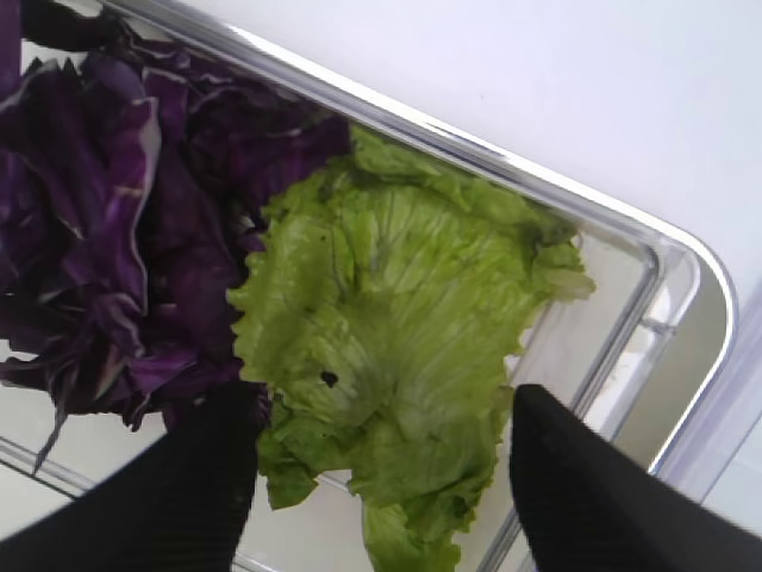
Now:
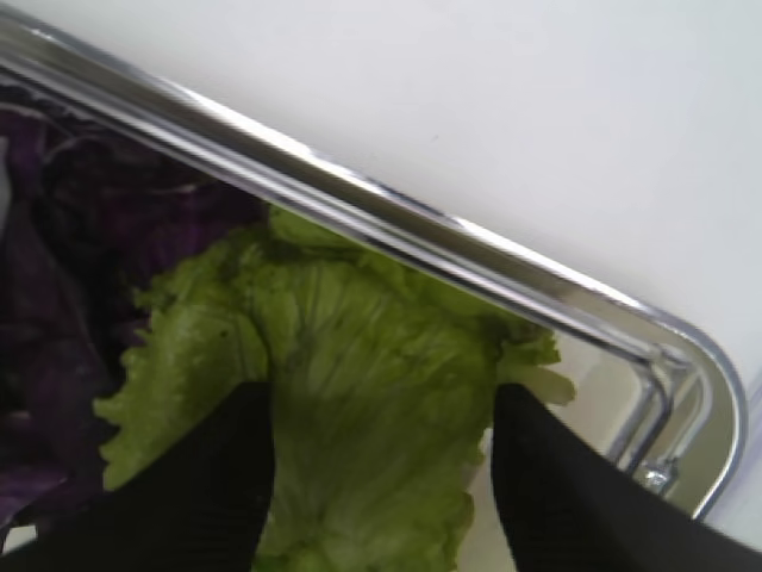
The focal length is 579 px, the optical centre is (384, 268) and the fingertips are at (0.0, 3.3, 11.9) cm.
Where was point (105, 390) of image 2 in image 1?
[234, 282]
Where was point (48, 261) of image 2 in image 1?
[192, 186]
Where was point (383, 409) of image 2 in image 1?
[443, 300]
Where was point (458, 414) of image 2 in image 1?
[502, 304]
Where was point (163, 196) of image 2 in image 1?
[276, 138]
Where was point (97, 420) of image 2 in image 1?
[227, 306]
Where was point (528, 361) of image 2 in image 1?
[557, 264]
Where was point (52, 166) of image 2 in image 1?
[198, 114]
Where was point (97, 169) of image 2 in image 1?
[227, 118]
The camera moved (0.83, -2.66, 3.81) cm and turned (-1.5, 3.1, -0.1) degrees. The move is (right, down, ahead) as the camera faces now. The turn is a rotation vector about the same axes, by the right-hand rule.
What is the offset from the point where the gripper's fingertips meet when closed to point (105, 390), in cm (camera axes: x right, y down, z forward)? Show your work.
Match in image 1: (234, 282)
Lens distortion: small
Corrected for the turn = (234, 282) rotated by (1.5, -3.1, 0.1) degrees = (200, 267)
Parallax in y = 267 − 390 = -123 px
Pixels from centre = 267 − 268 = -1 px
Depth = (focal length × move down − pixels from centre × move ahead) ÷ parallax = (579 × (-2.66) − (-1) × 3.81) ÷ (-123) = (-1540.14 − (-3.81)) ÷ (-123) = -1536.33 ÷ (-123) = 12.5 cm
Right of the camera = (x − centre x) × depth ÷ focal length = (105 − 384) × 12.5 ÷ 579 = -6.0 cm
Down from the camera = (y − centre y) × depth ÷ focal length = (390 − 268) × 12.5 ÷ 579 = 2.6 cm
Offset = (right, down, depth) − fingertips = (-6.0, 2.6, 12.5) − (0.0, 3.3, 11.9) = (-6.0, -0.7, 0.6) cm
Between the fingers? no
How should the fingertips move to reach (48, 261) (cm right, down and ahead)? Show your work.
Match in image 1: (192, 186)
Lens distortion: small
Corrected for the turn = (192, 186) rotated by (1.5, -3.1, 0.1) degrees = (156, 168)
Parallax in x = 156 − 48 = 108 px
Pixels from centre = 156 − 384 = -228 px
Depth = (focal length × move right − pixels from centre × move ahead) ÷ parallax = (579 × 0.83 − (-228) × 3.81) ÷ 108 = (480.57 − (-868.68)) ÷ 108 = 1349.25 ÷ 108 = 12.5 cm
Right of the camera = (x − centre x) × depth ÷ focal length = (48 − 384) × 12.5 ÷ 579 = -7.3 cm
Down from the camera = (y − centre y) × depth ÷ focal length = (261 − 268) × 12.5 ÷ 579 = -0.2 cm
Offset = (right, down, depth) − fingertips = (-7.3, -0.2, 12.5) − (0.0, 3.3, 11.9) = (-7.3, -3.5, 0.6) cm
Between the fingers? no
